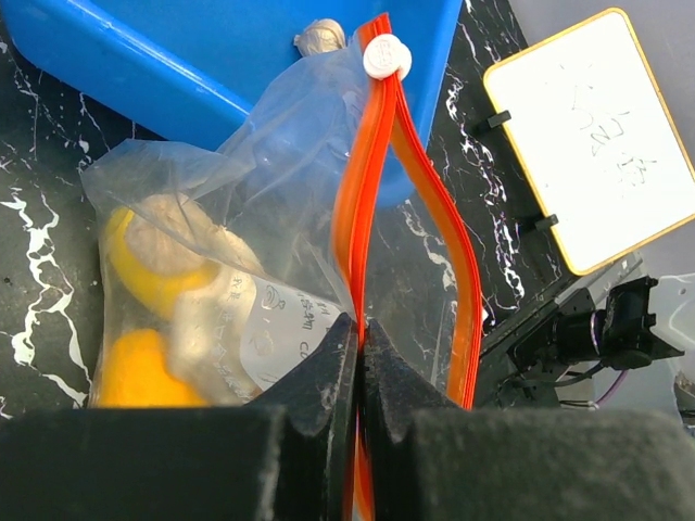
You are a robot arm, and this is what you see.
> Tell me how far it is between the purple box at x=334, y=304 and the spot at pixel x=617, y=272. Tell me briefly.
I don't see a purple box.
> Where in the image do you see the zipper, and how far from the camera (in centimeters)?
x=359, y=218, 13.0 cm
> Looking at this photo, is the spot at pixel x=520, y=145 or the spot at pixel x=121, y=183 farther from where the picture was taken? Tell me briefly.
The farther one is the spot at pixel x=520, y=145.
